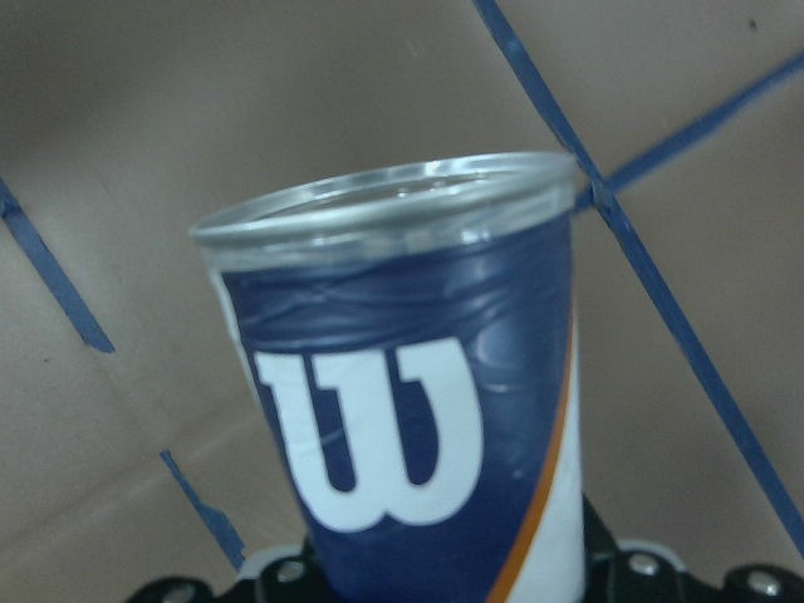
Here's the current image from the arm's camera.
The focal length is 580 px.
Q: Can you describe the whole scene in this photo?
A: A cylindrical container with a metal rim and a printed label is in the foreground, seen from above at an angle. Behind it is a brownish surface marked with strips of tape, some of which cross. Dark parts with round metal fasteners show along the bottom edge.
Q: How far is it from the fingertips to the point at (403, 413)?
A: 0.061 meters
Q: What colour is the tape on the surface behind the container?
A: The tape is blue.
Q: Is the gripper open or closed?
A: Partly open, around the container
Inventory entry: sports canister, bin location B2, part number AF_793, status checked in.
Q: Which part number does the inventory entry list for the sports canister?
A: AF_793
